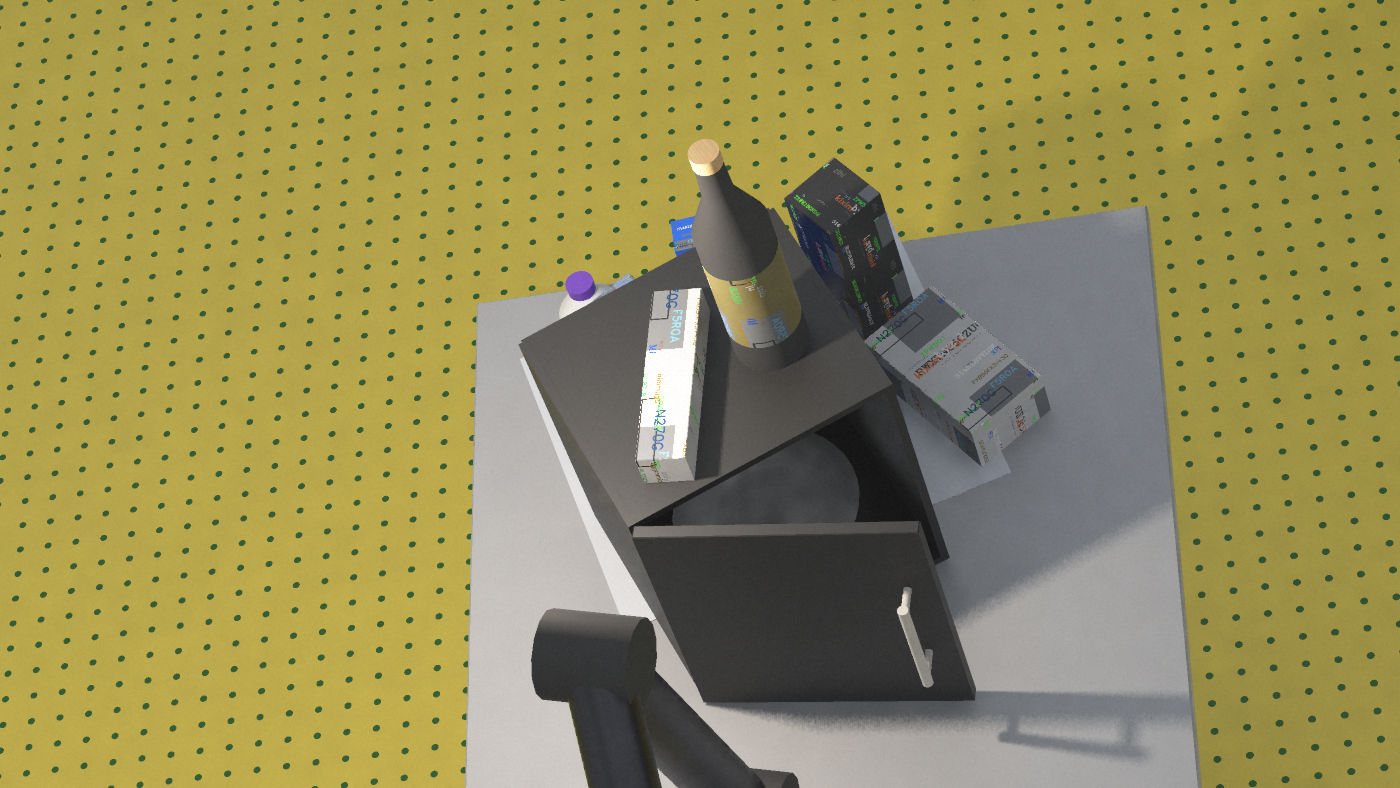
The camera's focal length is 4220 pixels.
Which is nearer to the camera, would you say: point (591, 501) or point (979, 2)?
(A) point (979, 2) (B) point (591, 501)
Answer: (B)
What is the direct line distance between point (979, 2) and point (643, 684)?
(A) 2.1 m (B) 4.3 m (C) 6.2 m (D) 3.0 m
Answer: (A)
Range to the bottle @ (745, 267)?
(A) 4.0 m (B) 2.2 m (C) 1.2 m
Answer: (A)
From this vantage point, how far off is point (260, 437)?
(A) 10.3 m (B) 5.4 m (C) 19.5 m
Answer: (B)
If you stretched a string from the box @ (850, 245) straight to the bottle @ (745, 267), how long would it be?
(A) 0.7 m (B) 0.4 m
Answer: (B)
Looking at this photo, what's the depth of the box @ (850, 245)?
(A) 3.1 m (B) 4.4 m
Answer: (B)
depth from camera for point (939, 268)
(A) 4.5 m (B) 9.9 m (C) 6.7 m
Answer: (A)
What is the direct line distance between point (316, 330) and point (591, 501)?
(A) 1.2 m (B) 2.0 m
Answer: (A)
